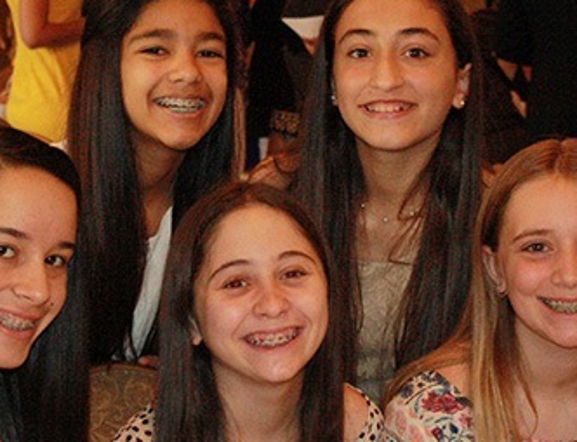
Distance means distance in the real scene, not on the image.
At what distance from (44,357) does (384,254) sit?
1.03 metres

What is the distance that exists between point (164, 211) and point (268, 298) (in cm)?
83

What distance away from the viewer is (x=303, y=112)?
325 centimetres

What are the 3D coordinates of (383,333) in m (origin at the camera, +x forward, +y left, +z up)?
(3.09, -0.17, -0.20)

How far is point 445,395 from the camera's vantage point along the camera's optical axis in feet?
8.33

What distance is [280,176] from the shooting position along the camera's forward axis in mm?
3207

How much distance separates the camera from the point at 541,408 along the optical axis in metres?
2.55

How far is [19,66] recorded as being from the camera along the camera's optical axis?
6123 mm

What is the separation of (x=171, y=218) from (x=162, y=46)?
0.33 metres

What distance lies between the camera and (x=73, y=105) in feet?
10.4

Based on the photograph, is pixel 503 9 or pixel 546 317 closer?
pixel 546 317

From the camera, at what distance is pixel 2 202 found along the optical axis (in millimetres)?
2102

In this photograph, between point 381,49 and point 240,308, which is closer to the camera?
point 240,308

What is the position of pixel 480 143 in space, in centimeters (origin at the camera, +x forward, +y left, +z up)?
(318, -36, 14)

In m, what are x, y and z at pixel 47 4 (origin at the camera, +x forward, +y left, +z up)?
(5.98, 0.85, 0.76)

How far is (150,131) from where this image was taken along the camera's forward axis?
3072 mm

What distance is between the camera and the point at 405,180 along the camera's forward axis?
3.16m

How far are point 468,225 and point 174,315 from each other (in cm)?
79

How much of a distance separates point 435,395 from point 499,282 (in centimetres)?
24

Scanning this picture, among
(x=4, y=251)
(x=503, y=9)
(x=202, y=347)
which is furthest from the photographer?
(x=503, y=9)

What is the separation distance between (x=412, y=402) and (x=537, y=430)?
0.19m

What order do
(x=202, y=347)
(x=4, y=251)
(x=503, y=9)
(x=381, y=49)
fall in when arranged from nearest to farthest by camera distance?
(x=4, y=251) < (x=202, y=347) < (x=381, y=49) < (x=503, y=9)

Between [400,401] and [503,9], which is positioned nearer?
[400,401]
